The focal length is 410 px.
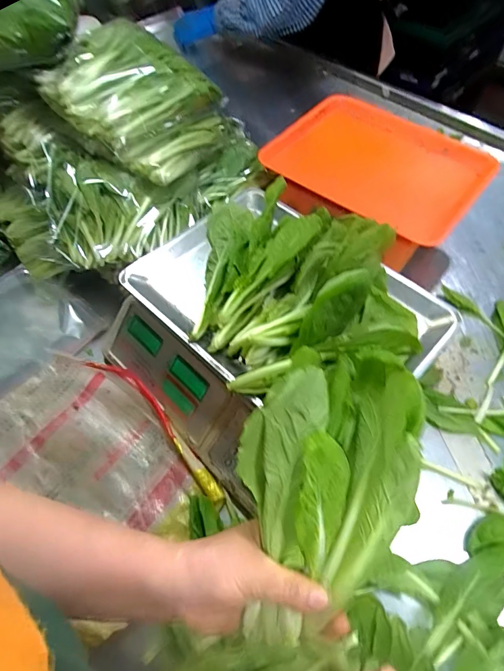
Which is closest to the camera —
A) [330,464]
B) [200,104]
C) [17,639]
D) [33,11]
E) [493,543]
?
[17,639]

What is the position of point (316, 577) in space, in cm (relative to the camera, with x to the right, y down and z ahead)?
(4.5, 17.0, 28.6)

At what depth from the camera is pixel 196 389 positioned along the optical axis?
0.481 m

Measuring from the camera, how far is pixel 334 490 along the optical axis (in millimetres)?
299

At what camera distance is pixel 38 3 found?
0.488 meters

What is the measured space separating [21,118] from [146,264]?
0.280m

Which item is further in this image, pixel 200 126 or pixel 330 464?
pixel 200 126

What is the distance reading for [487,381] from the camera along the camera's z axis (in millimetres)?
546

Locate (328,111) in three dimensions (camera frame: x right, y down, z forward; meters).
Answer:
(0.131, -0.384, 0.697)

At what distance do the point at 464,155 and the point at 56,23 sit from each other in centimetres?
61.8

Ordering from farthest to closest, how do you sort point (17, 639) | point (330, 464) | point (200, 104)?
point (200, 104) → point (330, 464) → point (17, 639)

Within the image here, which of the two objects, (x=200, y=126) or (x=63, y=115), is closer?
(x=63, y=115)

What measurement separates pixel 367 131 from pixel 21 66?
1.679ft

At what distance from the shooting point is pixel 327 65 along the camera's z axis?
41.14 inches

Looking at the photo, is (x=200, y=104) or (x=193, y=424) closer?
(x=193, y=424)

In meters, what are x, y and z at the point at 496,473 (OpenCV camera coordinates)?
(0.286, 0.161, 0.475)

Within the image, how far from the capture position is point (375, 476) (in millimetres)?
292

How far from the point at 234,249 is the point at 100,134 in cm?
22.6

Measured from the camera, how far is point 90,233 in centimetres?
53.0

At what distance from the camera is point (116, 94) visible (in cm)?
52.3

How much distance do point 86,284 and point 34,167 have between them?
0.173m

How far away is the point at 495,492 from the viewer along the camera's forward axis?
47.4 centimetres

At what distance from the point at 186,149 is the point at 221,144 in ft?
0.268
